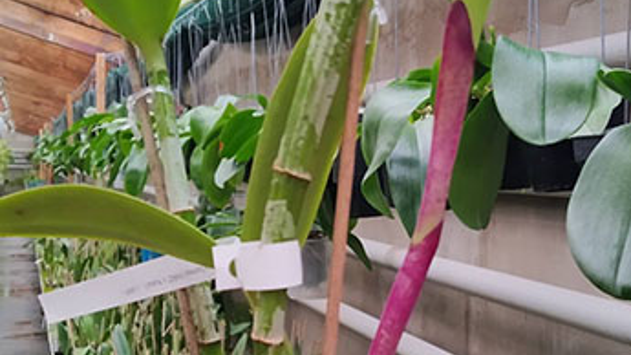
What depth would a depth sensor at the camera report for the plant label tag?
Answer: 454 millimeters
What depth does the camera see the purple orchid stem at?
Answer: 360 millimeters
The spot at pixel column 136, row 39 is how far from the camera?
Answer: 474 millimeters
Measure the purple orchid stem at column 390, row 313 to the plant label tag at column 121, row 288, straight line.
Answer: 160 millimeters
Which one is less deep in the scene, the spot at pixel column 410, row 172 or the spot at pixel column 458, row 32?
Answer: The spot at pixel column 458, row 32
